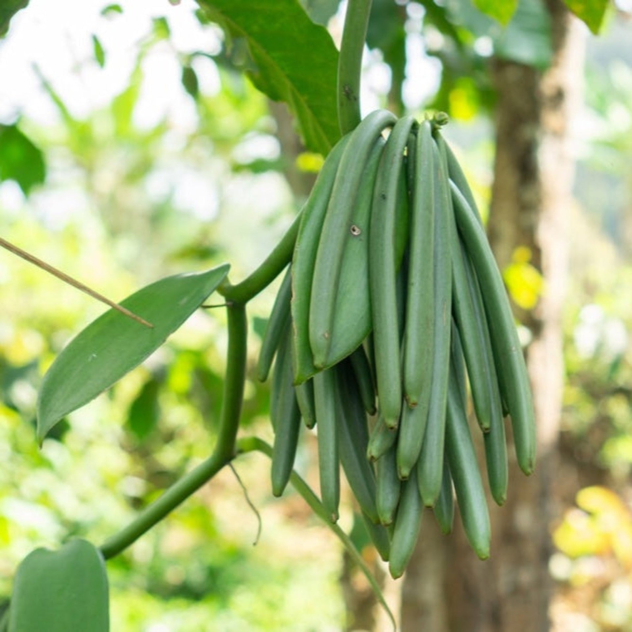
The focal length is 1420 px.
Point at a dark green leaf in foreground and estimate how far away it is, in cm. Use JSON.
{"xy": [118, 344], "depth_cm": 69.6}
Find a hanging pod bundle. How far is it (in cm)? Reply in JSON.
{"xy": [397, 340], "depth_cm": 62.5}
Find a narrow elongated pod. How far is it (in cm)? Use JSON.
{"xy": [441, 342], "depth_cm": 63.8}
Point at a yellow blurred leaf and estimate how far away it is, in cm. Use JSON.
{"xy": [523, 279], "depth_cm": 148.8}
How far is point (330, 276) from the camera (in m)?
0.629
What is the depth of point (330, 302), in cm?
62.3
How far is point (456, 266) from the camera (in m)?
0.665
